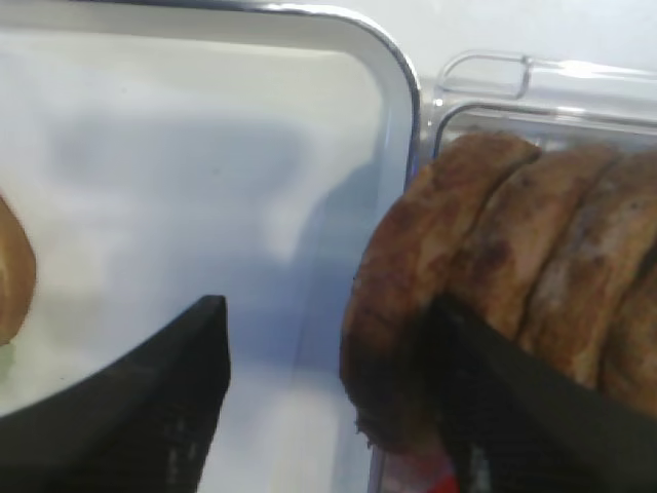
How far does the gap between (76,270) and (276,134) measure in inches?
4.14

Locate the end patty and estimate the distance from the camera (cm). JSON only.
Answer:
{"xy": [407, 307], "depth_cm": 11.0}

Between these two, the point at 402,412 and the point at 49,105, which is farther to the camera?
the point at 49,105

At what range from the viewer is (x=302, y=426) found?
21.9 centimetres

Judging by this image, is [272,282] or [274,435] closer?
[272,282]

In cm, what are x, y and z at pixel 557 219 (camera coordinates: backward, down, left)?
(-11.6, -0.3, -5.2)

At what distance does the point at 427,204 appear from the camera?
0.117m

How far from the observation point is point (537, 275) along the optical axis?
11.9cm

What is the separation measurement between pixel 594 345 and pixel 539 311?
0.65 inches

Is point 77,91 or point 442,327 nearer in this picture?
point 442,327

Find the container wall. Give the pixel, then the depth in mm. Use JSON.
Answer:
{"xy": [425, 134], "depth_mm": 171}

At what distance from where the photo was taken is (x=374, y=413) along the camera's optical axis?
0.120 metres

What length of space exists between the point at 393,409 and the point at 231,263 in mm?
102

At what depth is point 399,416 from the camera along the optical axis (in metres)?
0.119

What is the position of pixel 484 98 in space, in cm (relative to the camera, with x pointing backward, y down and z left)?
(-16.7, -4.4, -5.1)

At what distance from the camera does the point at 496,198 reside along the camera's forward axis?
4.70 inches

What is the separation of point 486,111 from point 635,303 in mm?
77

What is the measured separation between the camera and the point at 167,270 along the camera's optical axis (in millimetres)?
204

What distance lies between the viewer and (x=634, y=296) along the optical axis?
121mm
